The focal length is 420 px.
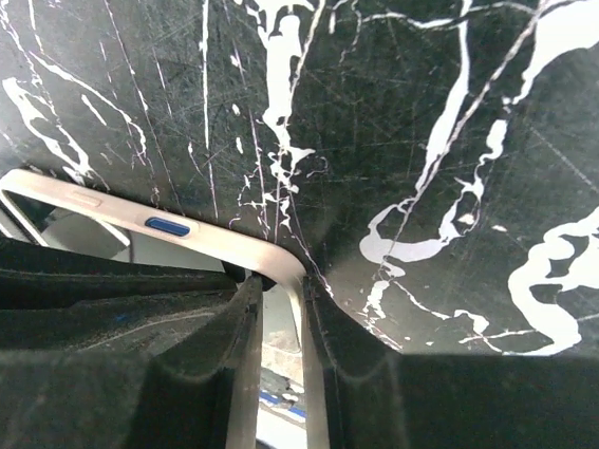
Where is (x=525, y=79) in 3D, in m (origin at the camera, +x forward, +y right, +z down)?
(0.068, 0.037, -0.024)

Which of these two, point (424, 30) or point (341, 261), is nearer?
point (424, 30)

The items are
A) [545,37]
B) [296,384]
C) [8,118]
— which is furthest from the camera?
[296,384]

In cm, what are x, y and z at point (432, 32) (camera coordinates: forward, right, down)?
(6.8, 2.2, -3.1)

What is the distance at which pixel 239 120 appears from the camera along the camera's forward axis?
0.103 meters

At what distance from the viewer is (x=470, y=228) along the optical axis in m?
0.099

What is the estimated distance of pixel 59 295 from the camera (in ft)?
0.387

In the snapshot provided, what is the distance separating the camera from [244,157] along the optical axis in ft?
0.372

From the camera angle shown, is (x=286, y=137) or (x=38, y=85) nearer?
(x=286, y=137)

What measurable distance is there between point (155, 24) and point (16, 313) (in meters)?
0.075

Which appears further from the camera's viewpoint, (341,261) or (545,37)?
(341,261)

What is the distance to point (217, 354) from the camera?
0.250 feet

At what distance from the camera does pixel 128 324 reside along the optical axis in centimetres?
11.6

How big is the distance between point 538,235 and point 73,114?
13.8cm

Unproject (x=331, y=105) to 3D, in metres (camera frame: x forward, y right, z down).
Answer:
(0.088, 0.007, -0.025)

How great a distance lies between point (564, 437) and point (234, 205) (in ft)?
0.375

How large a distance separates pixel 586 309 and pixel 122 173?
0.150m

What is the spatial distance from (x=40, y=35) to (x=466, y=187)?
0.379 feet

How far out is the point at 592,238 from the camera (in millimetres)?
87

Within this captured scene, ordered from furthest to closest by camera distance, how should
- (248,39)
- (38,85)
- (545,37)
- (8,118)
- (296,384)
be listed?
1. (296,384)
2. (8,118)
3. (38,85)
4. (248,39)
5. (545,37)

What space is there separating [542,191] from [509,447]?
0.218 feet

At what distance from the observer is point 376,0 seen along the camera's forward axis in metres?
0.068

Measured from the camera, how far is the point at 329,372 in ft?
0.202
